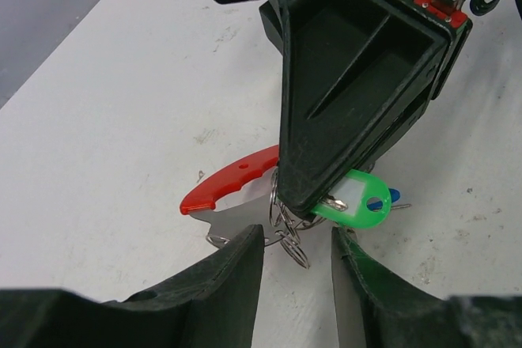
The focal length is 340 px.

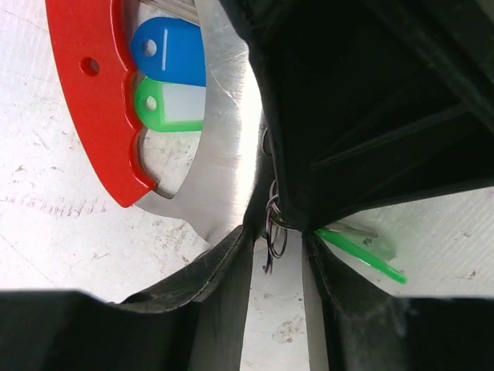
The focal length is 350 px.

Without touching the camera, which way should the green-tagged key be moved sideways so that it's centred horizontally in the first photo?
left
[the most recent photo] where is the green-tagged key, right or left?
left
